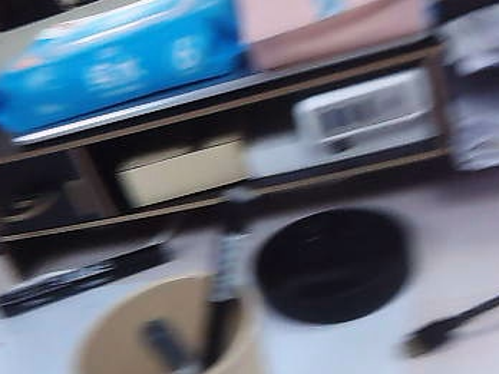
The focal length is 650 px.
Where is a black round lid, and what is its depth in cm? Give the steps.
Location: (333, 264)
Endpoints: (259, 281), (408, 252)
Span in pixels = sqrt((408 - 259)**2 + (281 - 252)**2) = 152 px
Physical span ~ 9.0 cm
Distance from the camera = focal length * physical span / span in pixels = 650 * 9.0 / 152 = 38.5 cm
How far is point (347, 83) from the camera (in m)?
0.405
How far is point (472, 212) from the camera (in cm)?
41.1
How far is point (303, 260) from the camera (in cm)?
41.3
